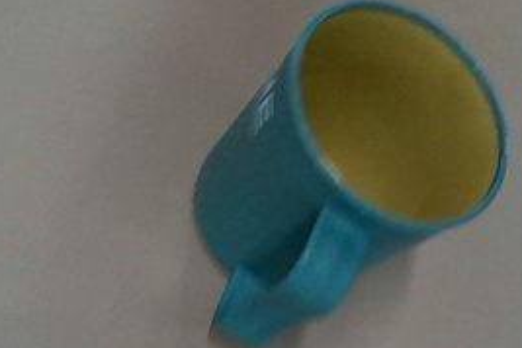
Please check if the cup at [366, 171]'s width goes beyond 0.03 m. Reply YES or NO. YES
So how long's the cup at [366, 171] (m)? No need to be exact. It's about 0.11 m long.
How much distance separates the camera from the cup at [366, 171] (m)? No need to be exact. 0.28 m from the camera.
